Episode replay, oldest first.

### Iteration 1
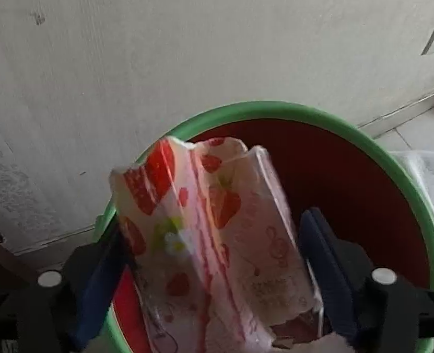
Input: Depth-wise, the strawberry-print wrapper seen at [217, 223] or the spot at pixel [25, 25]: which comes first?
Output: strawberry-print wrapper seen at [217, 223]

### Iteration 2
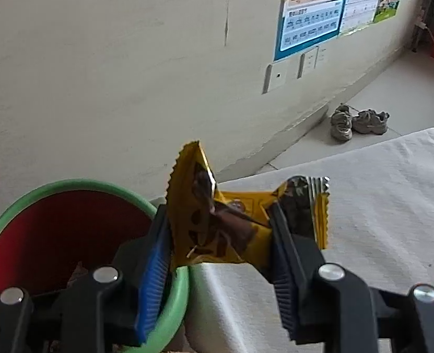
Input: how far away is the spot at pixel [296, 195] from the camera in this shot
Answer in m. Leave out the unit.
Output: 0.122
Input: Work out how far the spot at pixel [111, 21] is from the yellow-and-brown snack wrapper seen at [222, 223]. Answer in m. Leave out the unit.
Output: 0.434
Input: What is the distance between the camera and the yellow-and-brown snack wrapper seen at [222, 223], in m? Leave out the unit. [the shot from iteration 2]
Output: 0.109
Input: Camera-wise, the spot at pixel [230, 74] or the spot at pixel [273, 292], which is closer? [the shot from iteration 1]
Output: spot at pixel [273, 292]
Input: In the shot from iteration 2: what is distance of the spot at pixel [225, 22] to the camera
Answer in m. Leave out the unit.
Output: 0.601
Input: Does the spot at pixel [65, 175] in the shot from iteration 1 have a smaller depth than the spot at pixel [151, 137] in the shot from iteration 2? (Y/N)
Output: Y
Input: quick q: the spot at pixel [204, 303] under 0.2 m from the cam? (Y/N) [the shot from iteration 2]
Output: N
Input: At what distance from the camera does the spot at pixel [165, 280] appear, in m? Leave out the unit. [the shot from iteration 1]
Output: 0.089
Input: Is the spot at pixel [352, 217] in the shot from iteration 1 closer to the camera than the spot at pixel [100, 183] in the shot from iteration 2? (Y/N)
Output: Y
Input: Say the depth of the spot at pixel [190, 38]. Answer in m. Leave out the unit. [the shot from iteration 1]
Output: 0.336
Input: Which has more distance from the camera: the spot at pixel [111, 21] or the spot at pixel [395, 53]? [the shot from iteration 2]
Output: spot at pixel [395, 53]
